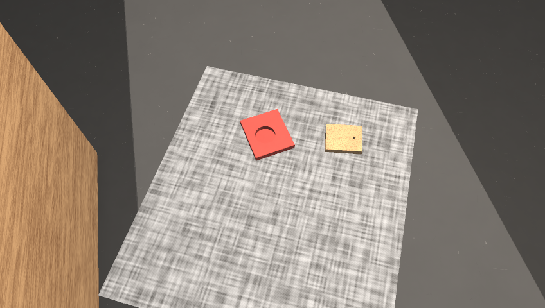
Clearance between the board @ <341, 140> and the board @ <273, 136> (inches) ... 2in
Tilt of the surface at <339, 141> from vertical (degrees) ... 90 degrees
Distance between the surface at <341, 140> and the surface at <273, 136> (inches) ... 5in
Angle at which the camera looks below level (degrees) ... 59 degrees
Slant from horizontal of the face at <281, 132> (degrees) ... 0 degrees
